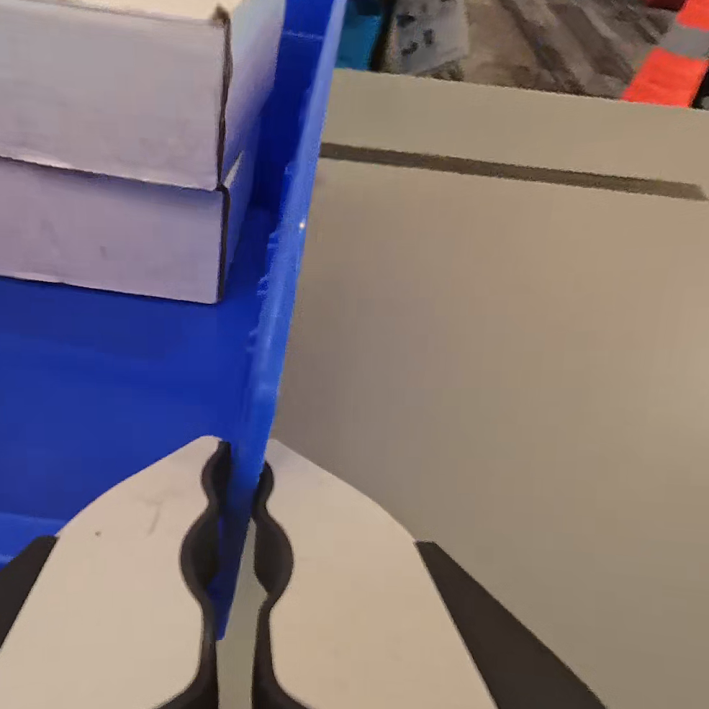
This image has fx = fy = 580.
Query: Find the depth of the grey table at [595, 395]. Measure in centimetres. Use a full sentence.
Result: Relative to the camera, the grey table at [595, 395] sits at a depth of 32.8 centimetres.
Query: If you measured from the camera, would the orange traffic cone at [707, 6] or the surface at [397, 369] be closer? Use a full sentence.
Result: Looking at the orange traffic cone at [707, 6] and the surface at [397, 369], what sits nearer the lens is the surface at [397, 369].
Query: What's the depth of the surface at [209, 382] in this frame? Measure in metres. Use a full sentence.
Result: Relative to the camera, the surface at [209, 382] sits at a depth of 0.238 metres.
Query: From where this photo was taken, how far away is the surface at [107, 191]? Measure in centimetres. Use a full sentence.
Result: From the lens, the surface at [107, 191] is about 24.1 centimetres away.
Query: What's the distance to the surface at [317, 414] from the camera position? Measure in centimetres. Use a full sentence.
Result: The distance from the camera to the surface at [317, 414] is 27.4 centimetres.
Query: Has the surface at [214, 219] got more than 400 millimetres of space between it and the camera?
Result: no
